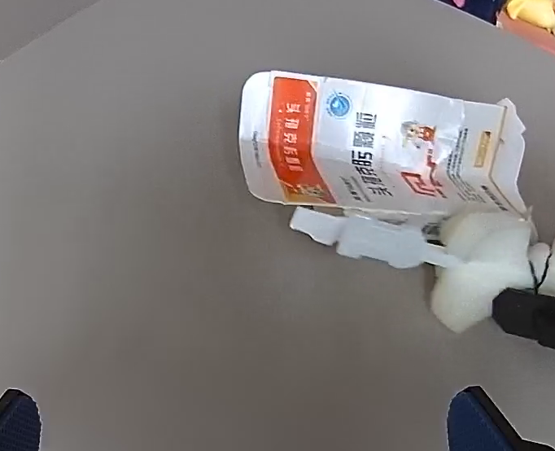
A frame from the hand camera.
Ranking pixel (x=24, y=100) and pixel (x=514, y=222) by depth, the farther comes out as pixel (x=24, y=100).
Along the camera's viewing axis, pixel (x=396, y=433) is 15.2 centimeters out.
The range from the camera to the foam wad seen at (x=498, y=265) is 18.2 centimeters.
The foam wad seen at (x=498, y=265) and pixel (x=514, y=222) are 2.1 centimeters apart.
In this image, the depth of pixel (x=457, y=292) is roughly 18.5 centimeters.
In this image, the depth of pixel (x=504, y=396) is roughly 16.8 centimeters.
